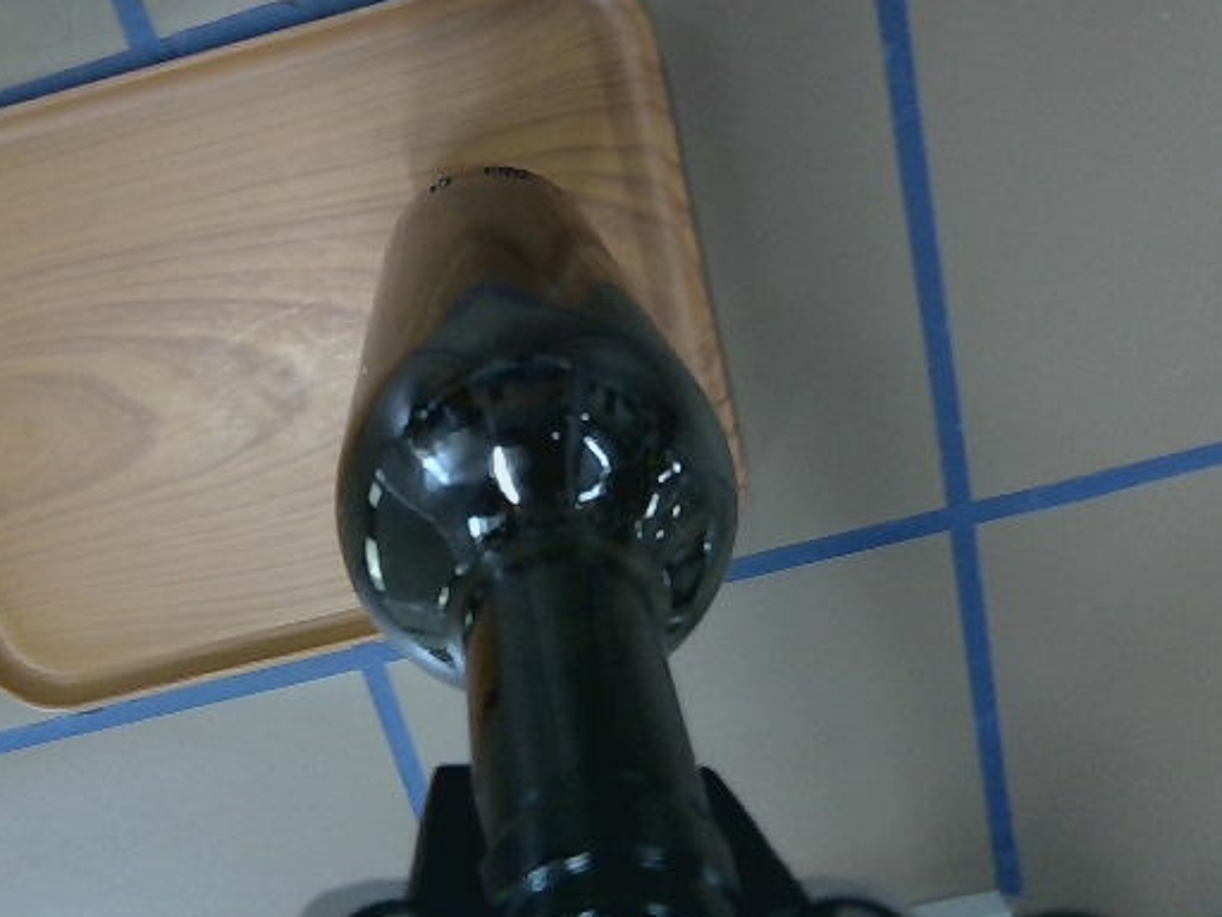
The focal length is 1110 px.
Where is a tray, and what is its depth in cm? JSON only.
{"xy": [84, 304], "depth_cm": 39.8}
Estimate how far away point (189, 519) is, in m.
0.43
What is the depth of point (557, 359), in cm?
18.5
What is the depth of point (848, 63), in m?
0.37
